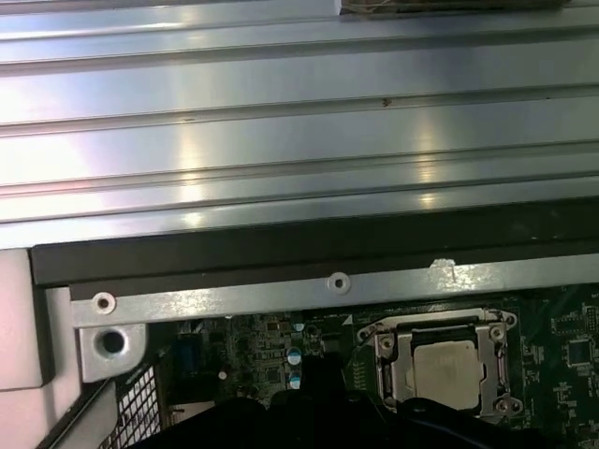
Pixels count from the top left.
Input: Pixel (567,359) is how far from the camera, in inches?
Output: 9 in
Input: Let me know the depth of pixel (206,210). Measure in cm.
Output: 26 cm
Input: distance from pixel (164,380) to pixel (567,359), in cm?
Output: 25 cm
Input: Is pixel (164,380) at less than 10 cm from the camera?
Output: nope
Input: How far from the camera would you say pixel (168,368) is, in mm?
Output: 208 mm
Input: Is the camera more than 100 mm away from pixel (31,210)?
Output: yep
